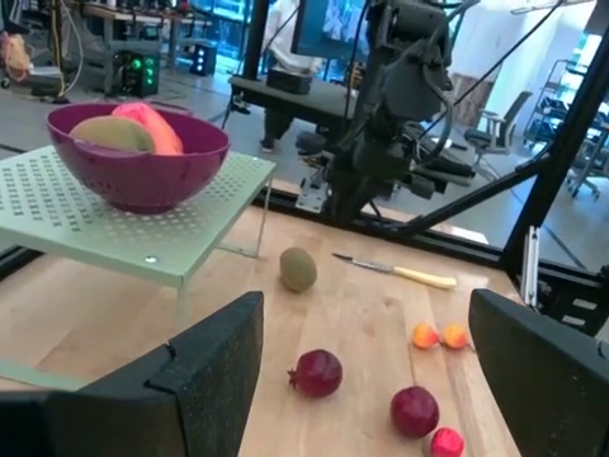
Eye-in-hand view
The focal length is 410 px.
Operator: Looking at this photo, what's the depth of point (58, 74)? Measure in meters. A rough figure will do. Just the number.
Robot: 3.87
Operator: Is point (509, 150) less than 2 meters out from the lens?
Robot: No
